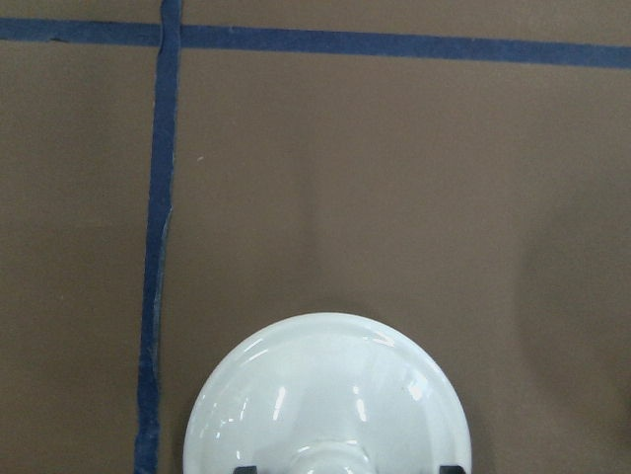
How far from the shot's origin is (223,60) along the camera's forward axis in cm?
19.1

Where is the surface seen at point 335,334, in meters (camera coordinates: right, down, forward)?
(0.008, 0.037, 0.176)

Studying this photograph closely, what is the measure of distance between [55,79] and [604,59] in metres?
0.231

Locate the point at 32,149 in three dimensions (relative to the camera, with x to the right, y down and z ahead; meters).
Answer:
(-0.118, -0.037, 0.190)

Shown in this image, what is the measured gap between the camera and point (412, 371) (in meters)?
0.176

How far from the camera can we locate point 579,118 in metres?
0.191

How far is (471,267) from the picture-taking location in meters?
0.187

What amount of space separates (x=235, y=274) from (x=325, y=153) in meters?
0.062

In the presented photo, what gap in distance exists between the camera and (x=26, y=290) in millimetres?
188

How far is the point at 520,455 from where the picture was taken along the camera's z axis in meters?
0.184

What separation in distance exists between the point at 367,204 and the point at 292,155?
3.7cm

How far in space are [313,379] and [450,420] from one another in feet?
0.180

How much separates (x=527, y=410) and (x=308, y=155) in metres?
0.137

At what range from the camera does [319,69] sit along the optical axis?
0.627ft

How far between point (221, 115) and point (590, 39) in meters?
0.159

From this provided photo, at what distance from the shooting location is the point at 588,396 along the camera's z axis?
0.609 feet

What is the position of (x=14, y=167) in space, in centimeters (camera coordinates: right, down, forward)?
(-12.5, -3.0, 19.0)

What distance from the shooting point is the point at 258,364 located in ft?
0.574
